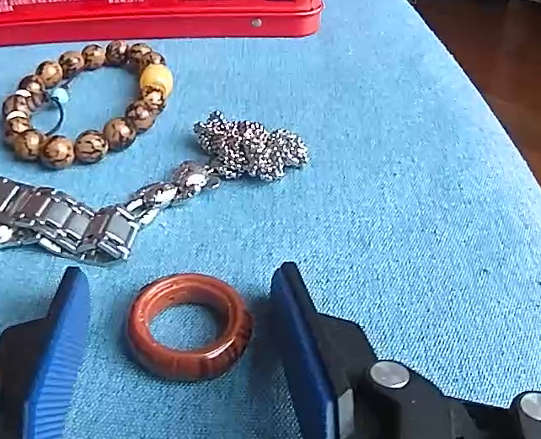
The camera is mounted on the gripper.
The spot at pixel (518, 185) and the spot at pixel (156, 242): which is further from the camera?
spot at pixel (518, 185)
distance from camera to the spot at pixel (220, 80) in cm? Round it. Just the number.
21
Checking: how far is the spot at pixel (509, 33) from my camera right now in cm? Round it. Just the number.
159
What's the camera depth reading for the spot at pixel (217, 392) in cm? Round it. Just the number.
11
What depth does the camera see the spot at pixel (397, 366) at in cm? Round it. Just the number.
8
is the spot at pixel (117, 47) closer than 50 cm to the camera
yes
